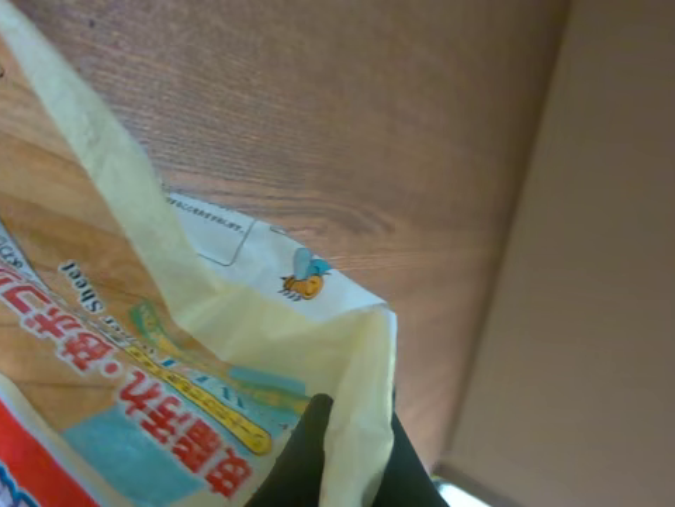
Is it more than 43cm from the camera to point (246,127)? no
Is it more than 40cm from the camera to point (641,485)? yes
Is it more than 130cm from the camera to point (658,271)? no
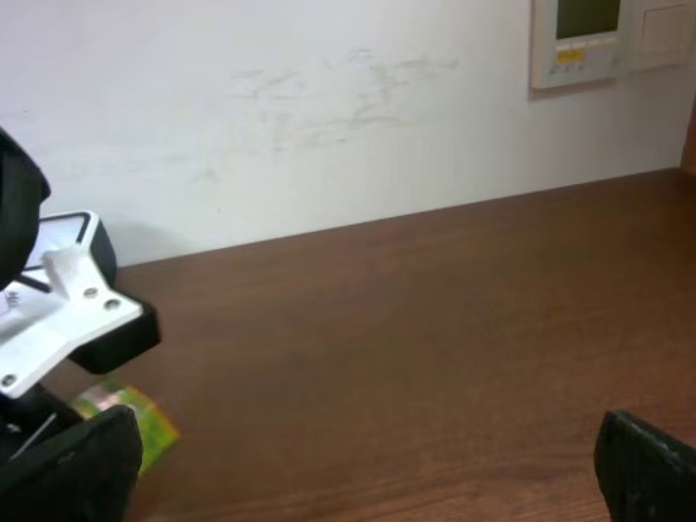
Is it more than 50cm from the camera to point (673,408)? no
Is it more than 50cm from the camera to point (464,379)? no
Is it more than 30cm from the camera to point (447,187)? yes
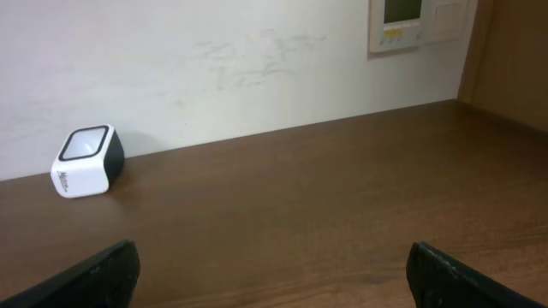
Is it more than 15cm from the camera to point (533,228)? yes
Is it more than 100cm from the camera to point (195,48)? no
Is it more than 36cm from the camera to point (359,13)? yes
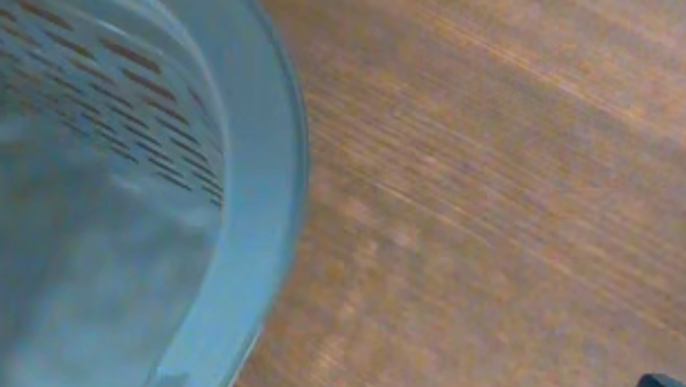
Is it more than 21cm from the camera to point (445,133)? yes
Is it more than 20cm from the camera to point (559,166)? yes
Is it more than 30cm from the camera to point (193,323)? no
